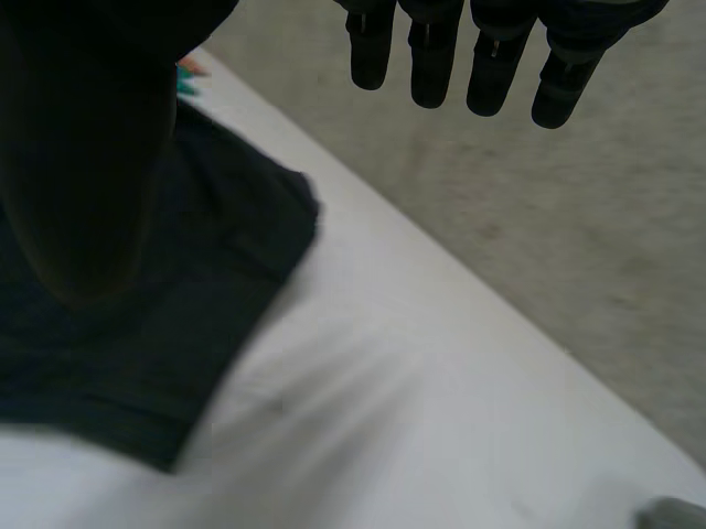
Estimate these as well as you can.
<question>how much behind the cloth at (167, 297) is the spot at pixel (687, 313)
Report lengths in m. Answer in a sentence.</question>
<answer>It's 0.269 m farther away.</answer>
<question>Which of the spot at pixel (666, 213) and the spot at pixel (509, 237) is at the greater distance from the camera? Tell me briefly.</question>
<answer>The spot at pixel (509, 237), I'd say.</answer>
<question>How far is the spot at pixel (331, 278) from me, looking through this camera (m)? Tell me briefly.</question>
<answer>0.446 m, roughly.</answer>
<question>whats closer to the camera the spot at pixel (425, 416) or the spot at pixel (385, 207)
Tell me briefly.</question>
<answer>the spot at pixel (425, 416)</answer>
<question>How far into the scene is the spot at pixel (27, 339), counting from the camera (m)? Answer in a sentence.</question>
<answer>I'd estimate 0.233 m.</answer>
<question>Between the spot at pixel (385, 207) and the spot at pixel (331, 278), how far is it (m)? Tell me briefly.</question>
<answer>Straight line: 0.321 m.</answer>
